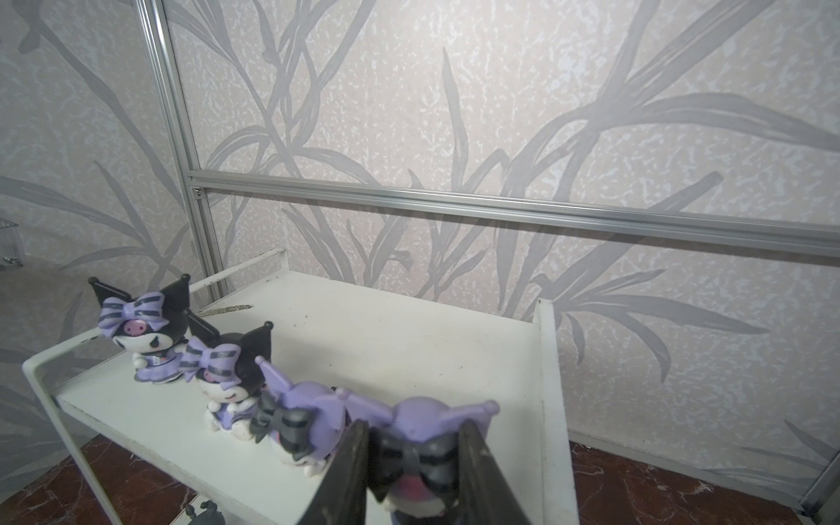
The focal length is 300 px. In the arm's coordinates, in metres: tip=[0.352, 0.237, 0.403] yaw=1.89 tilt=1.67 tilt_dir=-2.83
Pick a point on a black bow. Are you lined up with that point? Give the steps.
Black bow: at (278, 418)
Going straight down, the gripper lands at: (405, 433)
Offset right in the picture ≈ -0.054 m
Offset up in the picture ≈ 0.026 m
Picture right, in the arm's axes = (cos(yaw), sin(yaw)) = (cos(1.89), sin(1.89)) = (-0.314, 0.949)
Picture up, in the arm's axes = (-sin(yaw), cos(yaw)) = (-0.949, -0.314)
Move = offset right × picture right + offset up × picture up = -0.054 × (-0.314, 0.949) + 0.026 × (-0.949, -0.314) = (-0.008, -0.059) m
Goal = tip + move = (0.352, 0.237) + (-0.008, -0.059) = (0.344, 0.178) m
Length of the move = √((-0.008)² + (-0.059)²) = 0.060 m
Lined up (within 0.02 m)? 0.060 ≥ 0.02, so no
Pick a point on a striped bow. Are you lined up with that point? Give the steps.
Striped bow: at (147, 307)
Going straight down, the gripper lands at: (405, 433)
Offset right in the picture ≈ -0.147 m
Offset up in the picture ≈ 0.081 m
Picture right, in the arm's axes = (cos(yaw), sin(yaw)) = (cos(1.89), sin(1.89)) = (-0.314, 0.949)
Picture up, in the arm's axes = (-sin(yaw), cos(yaw)) = (-0.949, -0.314)
Move = offset right × picture right + offset up × picture up = -0.147 × (-0.314, 0.949) + 0.081 × (-0.949, -0.314) = (-0.031, -0.165) m
Goal = tip + move = (0.352, 0.237) + (-0.031, -0.165) = (0.321, 0.072) m
Length of the move = √((-0.031)² + (-0.165)²) = 0.168 m
Lined up (within 0.02 m)? 0.168 ≥ 0.02, so no
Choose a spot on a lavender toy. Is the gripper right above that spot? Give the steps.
Lavender toy: at (217, 362)
Going straight down, the gripper lands at: (405, 433)
Offset right in the picture ≈ -0.089 m
Offset up in the picture ≈ 0.046 m
Picture right, in the arm's axes = (cos(yaw), sin(yaw)) = (cos(1.89), sin(1.89)) = (-0.314, 0.949)
Picture up, in the arm's axes = (-sin(yaw), cos(yaw)) = (-0.949, -0.314)
Move = offset right × picture right + offset up × picture up = -0.089 × (-0.314, 0.949) + 0.046 × (-0.949, -0.314) = (-0.016, -0.099) m
Goal = tip + move = (0.352, 0.237) + (-0.016, -0.099) = (0.336, 0.138) m
Length of the move = √((-0.016)² + (-0.099)²) = 0.100 m
Lined up (within 0.02 m)? 0.100 ≥ 0.02, so no
